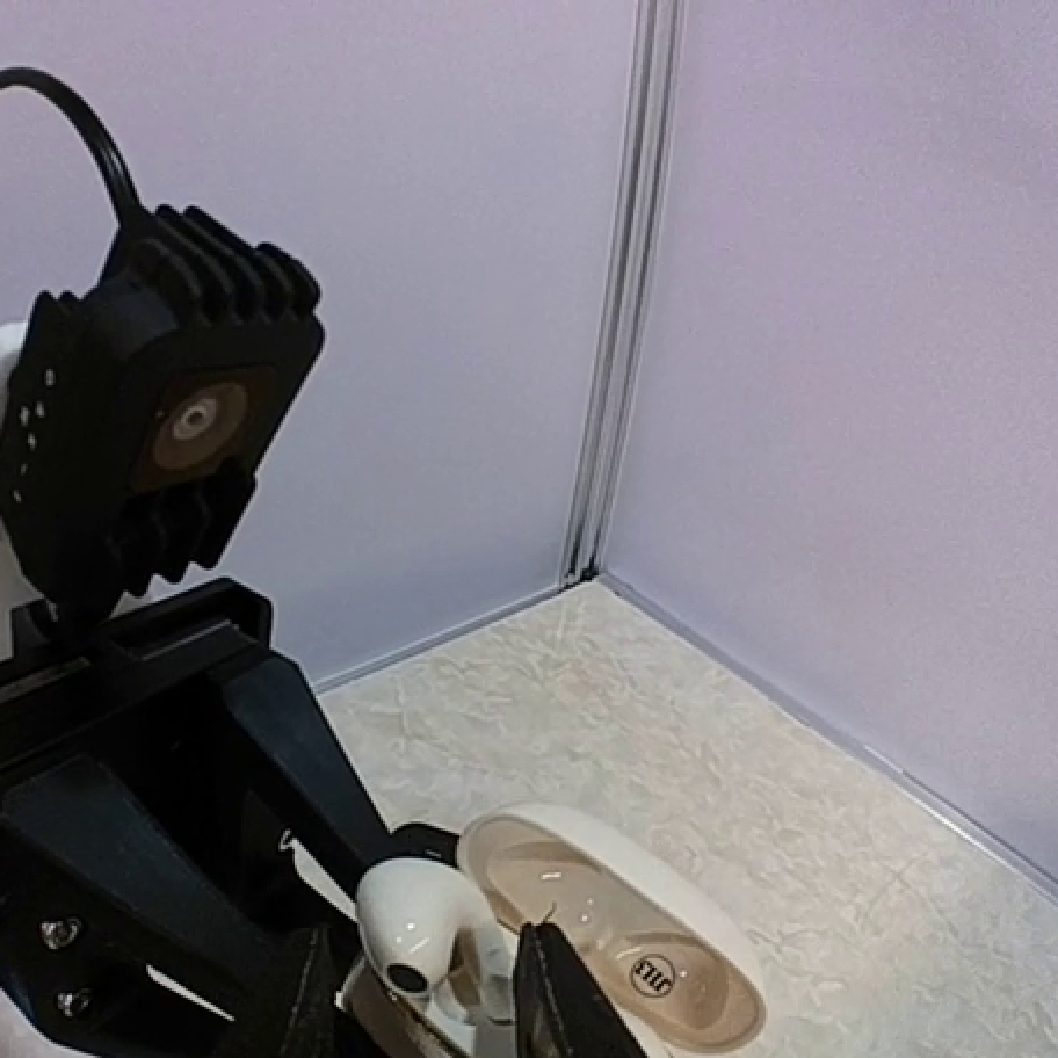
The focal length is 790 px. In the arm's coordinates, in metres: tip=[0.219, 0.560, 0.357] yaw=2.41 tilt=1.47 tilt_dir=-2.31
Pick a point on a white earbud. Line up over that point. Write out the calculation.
White earbud: pixel (418, 906)
Spot straight below the gripper: (422, 971)
Offset right in the picture ≈ -0.001 m
Offset up in the picture ≈ 0.009 m
Picture right, in the arm's axes = (cos(yaw), sin(yaw)) = (cos(2.41), sin(2.41)) = (-0.744, 0.668)
Picture up, in the arm's axes = (-sin(yaw), cos(yaw)) = (-0.668, -0.744)
Move = offset right · picture right + offset up · picture up = -0.001 · (-0.744, 0.668) + 0.009 · (-0.668, -0.744) = (-0.005, -0.007) m
Goal = tip + move = (0.219, 0.560) + (-0.005, -0.007) = (0.214, 0.553) m
Distance to move = √((-0.005)² + (-0.007)²) = 0.009 m
Already lined up (within 0.02 m)? 0.009 < 0.02, so yes
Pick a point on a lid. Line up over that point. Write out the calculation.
Lid: pixel (667, 952)
Spot straight below the gripper: (422, 971)
Offset right in the picture ≈ 0.035 m
Offset up in the picture ≈ 0.002 m
Picture right, in the arm's axes = (cos(yaw), sin(yaw)) = (cos(2.41), sin(2.41)) = (-0.744, 0.668)
Picture up, in the arm's axes = (-sin(yaw), cos(yaw)) = (-0.668, -0.744)
Move = offset right · picture right + offset up · picture up = 0.035 · (-0.744, 0.668) + 0.002 · (-0.668, -0.744) = (-0.027, 0.022) m
Goal = tip + move = (0.219, 0.560) + (-0.027, 0.022) = (0.192, 0.582) m
Distance to move = √((-0.027)² + 0.022²) = 0.035 m
Already lined up (within 0.02 m)? 0.035 ≥ 0.02, so no
